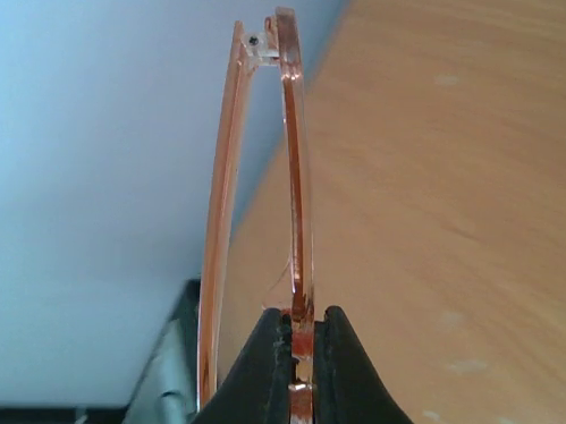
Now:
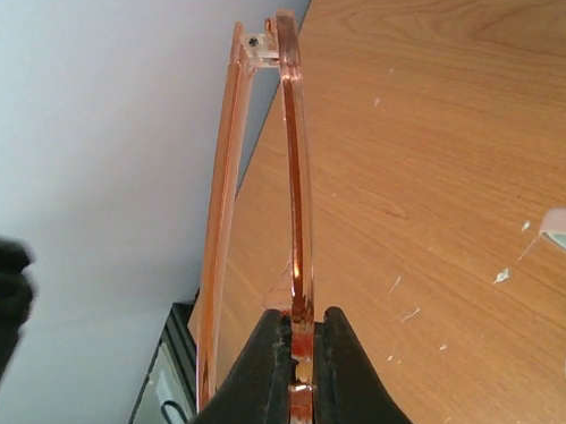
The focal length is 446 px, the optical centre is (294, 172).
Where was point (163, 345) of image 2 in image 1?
[176, 322]
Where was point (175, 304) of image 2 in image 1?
[187, 281]
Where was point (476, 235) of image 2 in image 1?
out of view
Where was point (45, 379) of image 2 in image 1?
[48, 341]
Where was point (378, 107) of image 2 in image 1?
[447, 87]
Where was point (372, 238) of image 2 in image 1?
[421, 255]
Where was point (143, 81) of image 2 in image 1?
[171, 32]
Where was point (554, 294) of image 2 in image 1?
out of view
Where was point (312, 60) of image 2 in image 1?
[367, 24]
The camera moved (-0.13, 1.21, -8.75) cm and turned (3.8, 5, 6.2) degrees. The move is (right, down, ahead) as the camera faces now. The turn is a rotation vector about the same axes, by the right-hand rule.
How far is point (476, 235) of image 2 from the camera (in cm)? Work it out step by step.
Match in image 1: out of view, so can't triangulate
Depth by eye ≈ 32.8 cm
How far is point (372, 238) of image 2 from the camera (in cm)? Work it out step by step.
Match in image 1: (421, 255)
Lens distortion: small
Without the rotation = (421, 255) rotated by (-3.8, -5, -6.2) degrees = (391, 272)
Parallax in y = 272 - 238 = 34 px
Pixels from centre = 272 - 172 = 100 px
Depth = (focal length * move down - pixels from centre * move ahead) / parallax = (446 * 1.21 - 100 * (-8.75)) / 34 = (539.66 - (-875)) / 34 = 1414.66 / 34 = 41.6 cm
